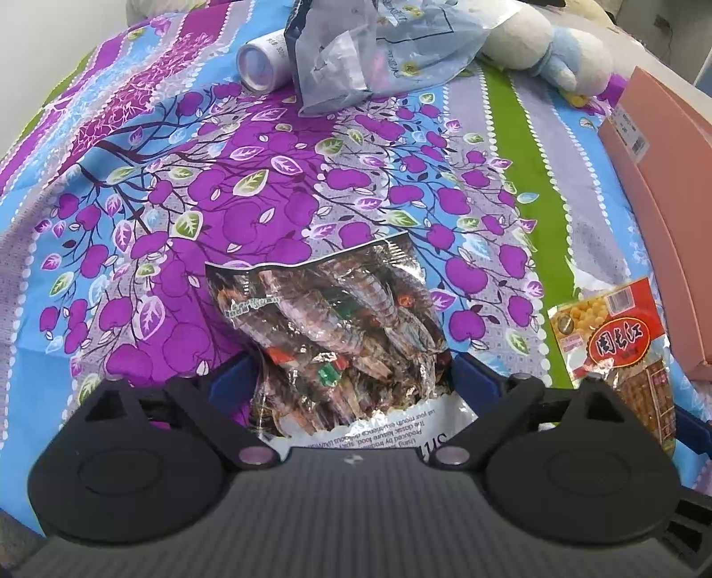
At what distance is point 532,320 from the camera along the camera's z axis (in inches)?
6.57

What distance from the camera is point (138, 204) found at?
0.183 metres

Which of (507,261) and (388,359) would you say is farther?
(507,261)

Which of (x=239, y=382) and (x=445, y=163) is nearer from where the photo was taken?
(x=239, y=382)

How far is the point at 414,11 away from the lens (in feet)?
0.928

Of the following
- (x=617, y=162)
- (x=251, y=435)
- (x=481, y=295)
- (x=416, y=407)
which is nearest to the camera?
(x=251, y=435)

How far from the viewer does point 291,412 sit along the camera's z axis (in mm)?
124

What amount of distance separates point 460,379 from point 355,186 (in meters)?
0.137

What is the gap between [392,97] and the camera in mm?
283

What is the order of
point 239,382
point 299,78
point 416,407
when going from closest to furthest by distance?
point 239,382 → point 416,407 → point 299,78

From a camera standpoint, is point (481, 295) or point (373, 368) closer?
point (373, 368)

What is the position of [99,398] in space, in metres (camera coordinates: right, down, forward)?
(-0.072, 0.034, 0.069)

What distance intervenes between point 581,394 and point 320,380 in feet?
0.324

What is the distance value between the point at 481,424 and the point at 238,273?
0.444 ft

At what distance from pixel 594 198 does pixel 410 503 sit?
298mm

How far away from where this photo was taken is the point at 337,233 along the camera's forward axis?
0.187 metres

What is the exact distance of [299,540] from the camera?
0.038 metres

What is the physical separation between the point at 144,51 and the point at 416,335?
551mm

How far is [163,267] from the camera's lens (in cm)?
16.0

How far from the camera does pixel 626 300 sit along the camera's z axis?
17.0 cm

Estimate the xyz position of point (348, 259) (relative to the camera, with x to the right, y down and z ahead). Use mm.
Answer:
(-4, -10, 176)

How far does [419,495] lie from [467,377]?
0.084 meters

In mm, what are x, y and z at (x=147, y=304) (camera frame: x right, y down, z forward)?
(-108, 14, 148)
